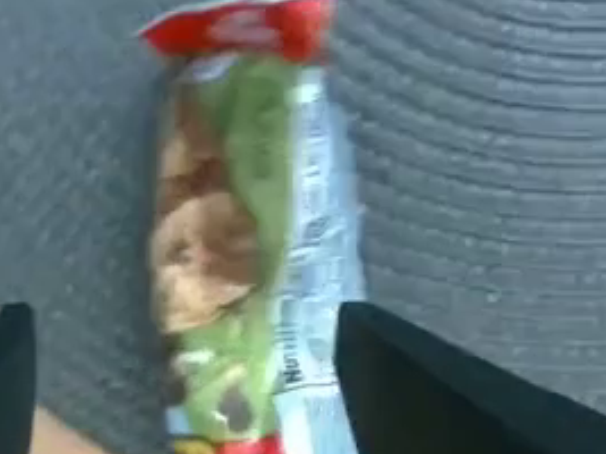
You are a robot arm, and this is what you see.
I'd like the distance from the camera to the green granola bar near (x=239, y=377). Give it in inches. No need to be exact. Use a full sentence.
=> The green granola bar near (x=239, y=377) has a depth from the camera of 5 inches.
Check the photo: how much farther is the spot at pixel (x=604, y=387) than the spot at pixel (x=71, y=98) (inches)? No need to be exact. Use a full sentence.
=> Subtracting the depth of the spot at pixel (x=71, y=98) from that of the spot at pixel (x=604, y=387) gives 1 inch.
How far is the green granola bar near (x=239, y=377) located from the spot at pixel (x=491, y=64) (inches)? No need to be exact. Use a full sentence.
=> distance from the green granola bar near (x=239, y=377) to the spot at pixel (x=491, y=64) is roughly 3 inches
